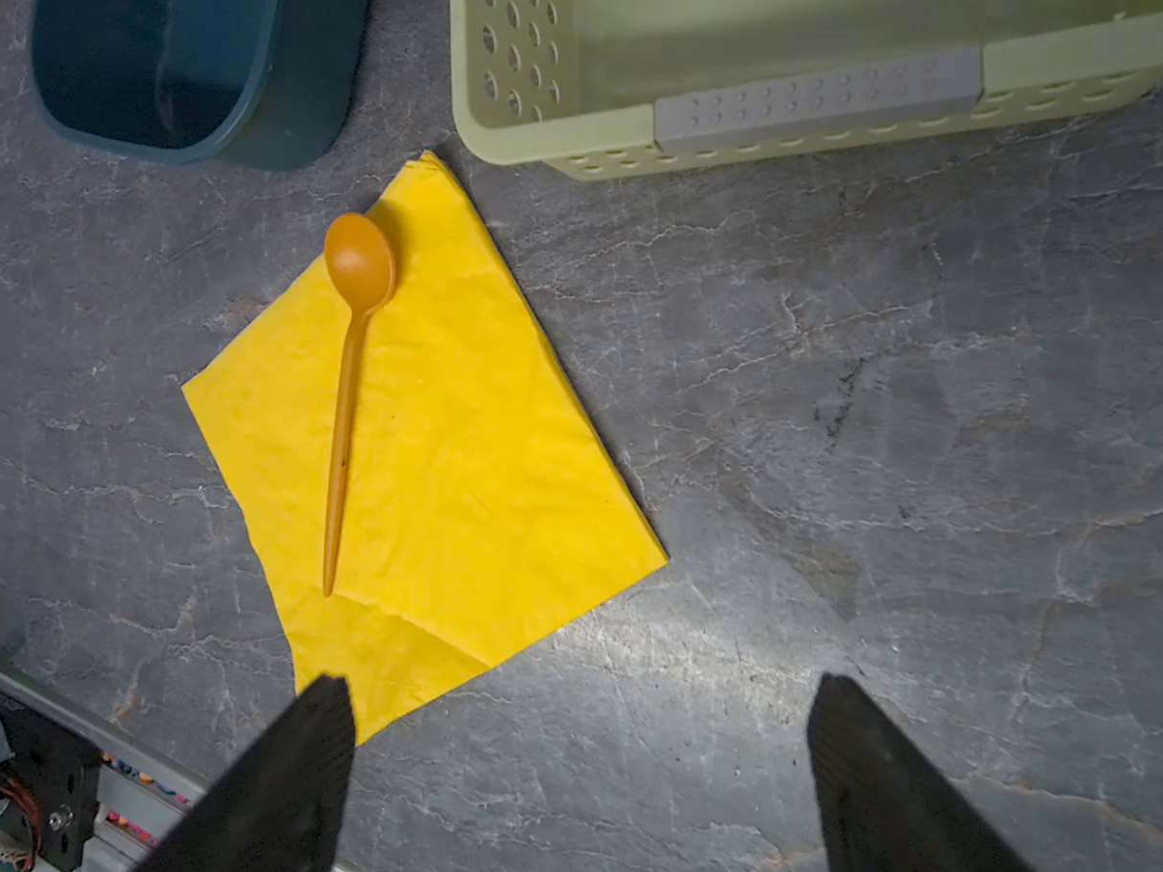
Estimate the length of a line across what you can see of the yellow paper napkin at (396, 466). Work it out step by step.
Actual size ≈ 20.1 cm
Endpoints: (294, 283), (504, 660)
Size in the image = √((504 − 294)² + (660 − 283)²) = 432 px
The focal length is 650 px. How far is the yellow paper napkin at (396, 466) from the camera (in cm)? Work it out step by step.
Distance = focal length × actual size / size in the image = 650 × 20.1 / 432 = 30.2 cm
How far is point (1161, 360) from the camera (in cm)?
20.4
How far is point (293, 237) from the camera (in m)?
0.340
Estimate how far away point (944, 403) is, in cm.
22.6
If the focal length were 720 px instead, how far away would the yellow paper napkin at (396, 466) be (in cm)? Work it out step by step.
Distance = focal length × actual size / size in the image = 720 × 20.1 / 432 = 33.5 cm
